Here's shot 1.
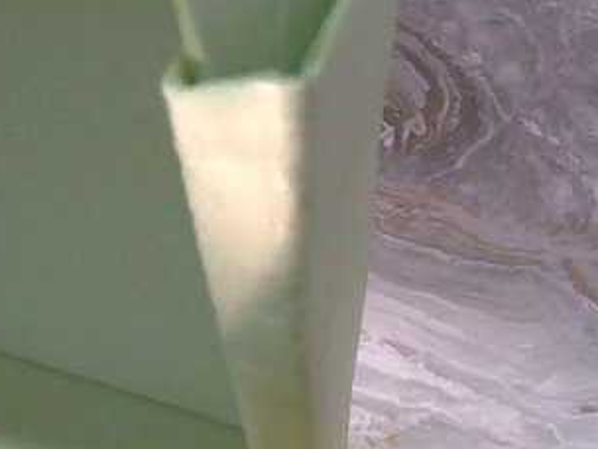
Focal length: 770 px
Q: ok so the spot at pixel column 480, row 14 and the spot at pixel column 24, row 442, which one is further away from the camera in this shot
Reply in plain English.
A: The spot at pixel column 480, row 14 is deeper.
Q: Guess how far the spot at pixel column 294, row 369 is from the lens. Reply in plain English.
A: Close to 55 mm.
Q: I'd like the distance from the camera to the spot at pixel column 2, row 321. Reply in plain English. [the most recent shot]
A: It's roughly 136 mm from the lens.
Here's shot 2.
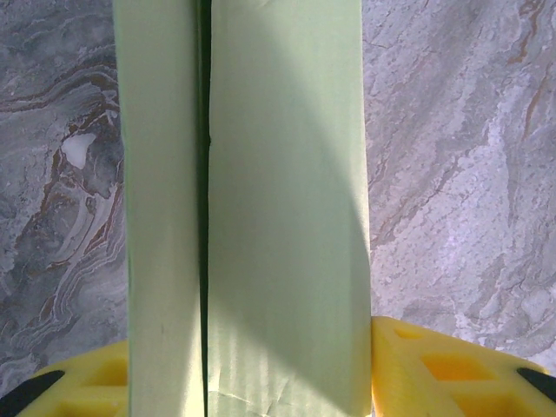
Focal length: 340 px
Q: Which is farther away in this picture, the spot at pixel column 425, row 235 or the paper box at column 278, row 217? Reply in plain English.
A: The spot at pixel column 425, row 235.
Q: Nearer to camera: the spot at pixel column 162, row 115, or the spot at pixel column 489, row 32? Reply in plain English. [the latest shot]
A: The spot at pixel column 162, row 115, it seems.
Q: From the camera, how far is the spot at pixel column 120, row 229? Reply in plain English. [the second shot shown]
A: Its depth is about 194 mm.
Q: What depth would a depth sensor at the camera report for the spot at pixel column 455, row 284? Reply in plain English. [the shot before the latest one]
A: 275 mm.
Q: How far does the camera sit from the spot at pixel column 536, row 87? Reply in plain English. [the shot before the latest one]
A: About 275 mm.
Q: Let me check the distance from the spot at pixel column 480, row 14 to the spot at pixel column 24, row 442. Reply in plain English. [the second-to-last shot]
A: Straight line: 223 mm.
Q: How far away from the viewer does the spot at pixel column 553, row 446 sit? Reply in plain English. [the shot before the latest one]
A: Close to 258 mm.
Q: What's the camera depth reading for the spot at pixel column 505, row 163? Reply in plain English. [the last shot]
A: Maybe 177 mm.
